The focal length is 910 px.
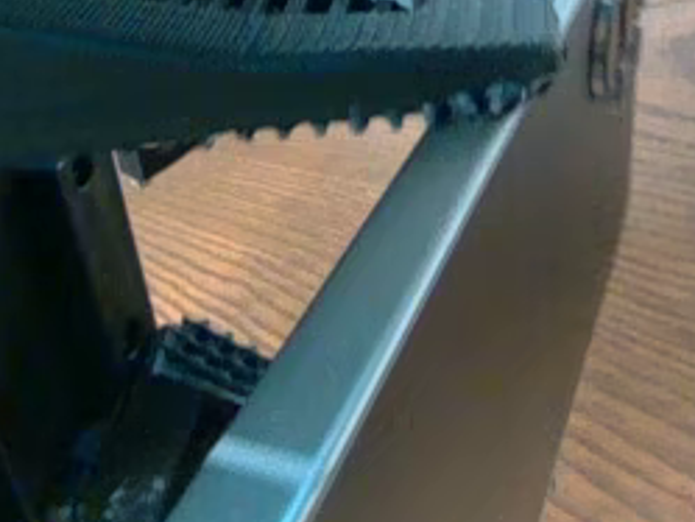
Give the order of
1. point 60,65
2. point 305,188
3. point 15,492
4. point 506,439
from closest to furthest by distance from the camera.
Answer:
point 60,65 < point 506,439 < point 15,492 < point 305,188

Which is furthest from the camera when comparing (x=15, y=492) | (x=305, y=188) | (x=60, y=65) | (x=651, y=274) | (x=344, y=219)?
(x=305, y=188)

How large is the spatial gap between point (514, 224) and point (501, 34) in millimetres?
20

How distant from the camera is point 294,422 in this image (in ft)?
0.20

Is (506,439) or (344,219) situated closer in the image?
(506,439)

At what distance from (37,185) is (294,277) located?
0.39 metres

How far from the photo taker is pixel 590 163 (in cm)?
13.5

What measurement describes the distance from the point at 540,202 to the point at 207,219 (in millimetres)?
531

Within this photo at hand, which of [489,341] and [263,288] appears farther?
[263,288]

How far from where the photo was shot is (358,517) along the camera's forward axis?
0.210 feet

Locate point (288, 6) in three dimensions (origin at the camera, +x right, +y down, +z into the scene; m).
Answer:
(-0.007, -0.028, 0.099)

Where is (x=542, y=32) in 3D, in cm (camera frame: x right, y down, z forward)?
(2.0, -2.4, 9.4)

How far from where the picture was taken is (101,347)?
163mm

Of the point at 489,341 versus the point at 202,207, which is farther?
the point at 202,207

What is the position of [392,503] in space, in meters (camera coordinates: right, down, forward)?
(0.003, 0.019, 0.071)

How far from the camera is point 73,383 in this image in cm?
16.1

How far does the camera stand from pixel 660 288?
0.37m

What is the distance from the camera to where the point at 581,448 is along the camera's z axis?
34.9cm

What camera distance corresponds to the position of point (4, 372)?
0.443 ft

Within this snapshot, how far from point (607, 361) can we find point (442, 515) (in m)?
0.29

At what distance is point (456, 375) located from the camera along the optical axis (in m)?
0.08

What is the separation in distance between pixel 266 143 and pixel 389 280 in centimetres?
57.5

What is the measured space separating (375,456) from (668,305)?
321mm
